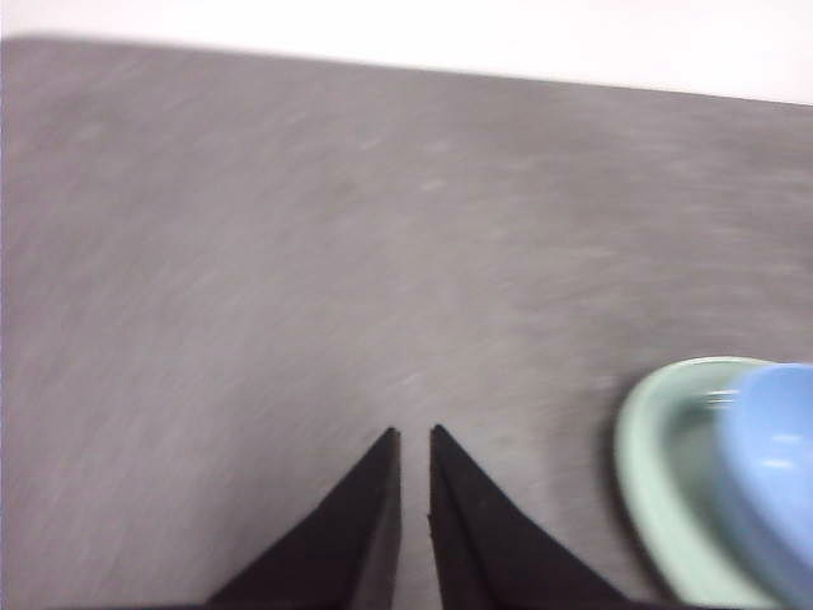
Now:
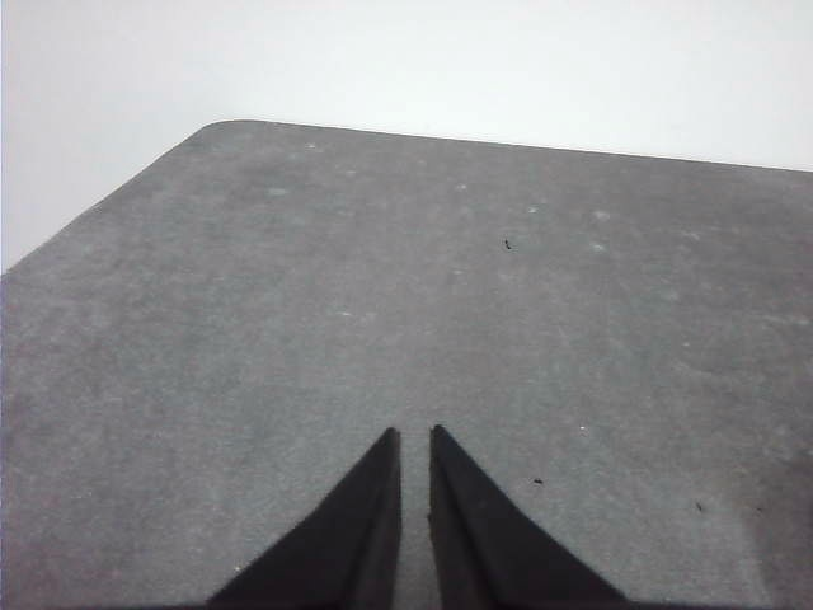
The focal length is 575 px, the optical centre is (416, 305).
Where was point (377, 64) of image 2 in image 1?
out of view
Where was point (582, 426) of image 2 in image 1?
[413, 381]
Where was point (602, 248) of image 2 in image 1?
[438, 186]
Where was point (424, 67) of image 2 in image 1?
out of view
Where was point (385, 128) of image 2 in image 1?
[208, 45]
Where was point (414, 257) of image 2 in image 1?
[249, 211]
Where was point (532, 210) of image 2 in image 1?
[370, 145]
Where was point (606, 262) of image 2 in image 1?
[440, 203]
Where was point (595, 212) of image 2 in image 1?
[431, 145]
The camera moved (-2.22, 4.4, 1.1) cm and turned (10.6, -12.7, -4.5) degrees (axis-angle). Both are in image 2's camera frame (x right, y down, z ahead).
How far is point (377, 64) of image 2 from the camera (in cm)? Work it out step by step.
Same point in image 1: out of view, so can't triangulate
Estimated depth ≈ 66.8 cm
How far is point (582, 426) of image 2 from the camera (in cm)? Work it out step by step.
Same point in image 1: (413, 381)
Lens distortion: small
Corrected for the turn = (413, 381) rotated by (-10.6, 12.7, 4.5) degrees = (535, 501)
Parallax in y = 501 − 426 = 75 px
Pixels from centre = 501 − 305 = 196 px
Depth = (focal length × move down − pixels from centre × move ahead) / parallax = (575 × 4.4 − 196 × 1.1) / 75 = (2530 − 215.6) / 75 = 2314.4 / 75 = 30.9 cm
